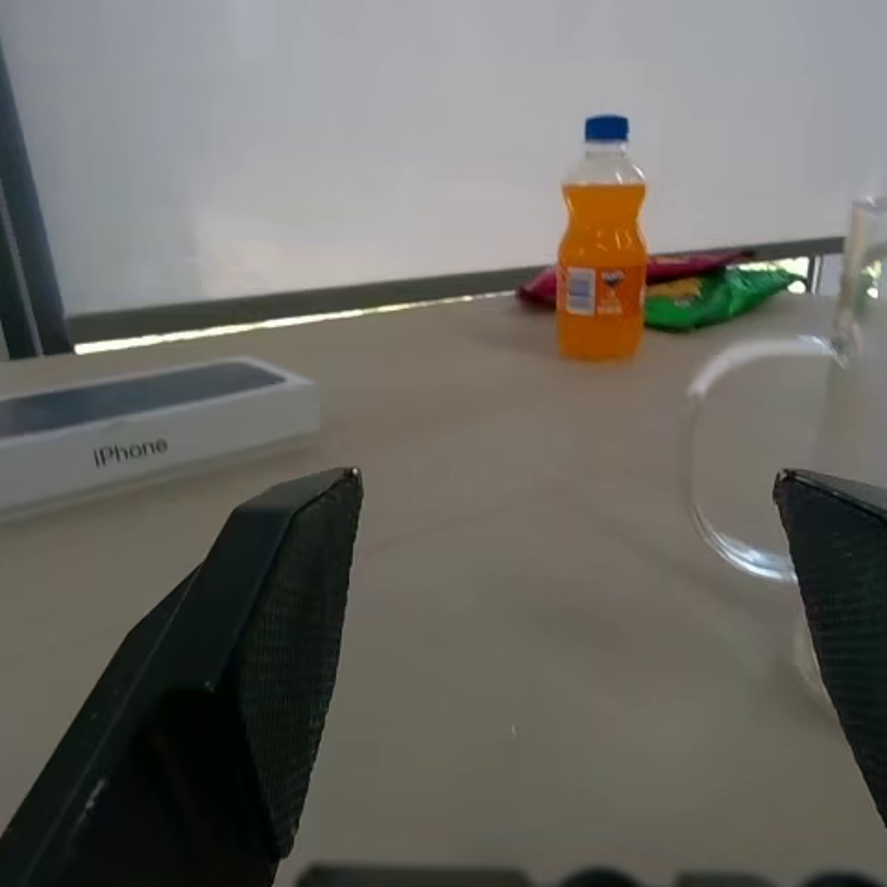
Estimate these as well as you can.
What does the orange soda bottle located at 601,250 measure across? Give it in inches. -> Best guess: 2.1 in.
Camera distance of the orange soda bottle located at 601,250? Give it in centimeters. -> Roughly 49.2 cm.
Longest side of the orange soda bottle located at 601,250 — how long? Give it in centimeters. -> It's 16.2 cm long.
